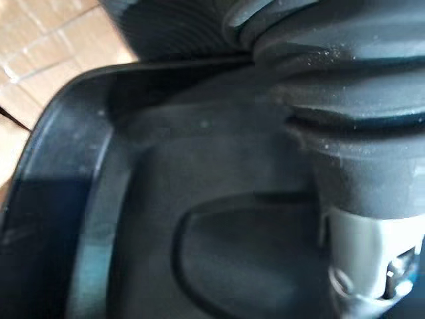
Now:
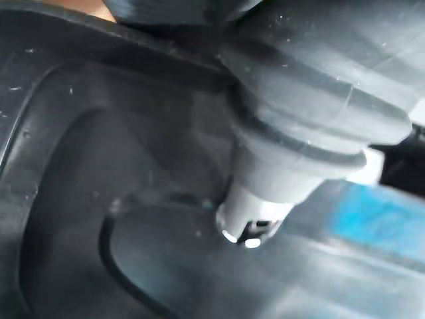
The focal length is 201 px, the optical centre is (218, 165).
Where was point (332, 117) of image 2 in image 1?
moved
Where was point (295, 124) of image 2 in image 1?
moved
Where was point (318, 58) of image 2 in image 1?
moved
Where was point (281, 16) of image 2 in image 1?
on the gripper
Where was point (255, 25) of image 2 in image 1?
on the gripper
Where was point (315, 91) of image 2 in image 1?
moved
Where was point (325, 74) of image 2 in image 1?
moved
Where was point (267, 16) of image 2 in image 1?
on the gripper
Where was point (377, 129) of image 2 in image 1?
out of view
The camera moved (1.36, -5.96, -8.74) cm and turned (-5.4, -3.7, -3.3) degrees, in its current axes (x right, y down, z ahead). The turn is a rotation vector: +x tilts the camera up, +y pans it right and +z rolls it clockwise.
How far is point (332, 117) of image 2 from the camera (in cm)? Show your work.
In image 1: it moved, so can't triangulate
Estimated depth ≈ 7.1 cm
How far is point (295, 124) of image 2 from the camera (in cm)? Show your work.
In image 1: it moved, so can't triangulate
Estimated depth ≈ 7.6 cm
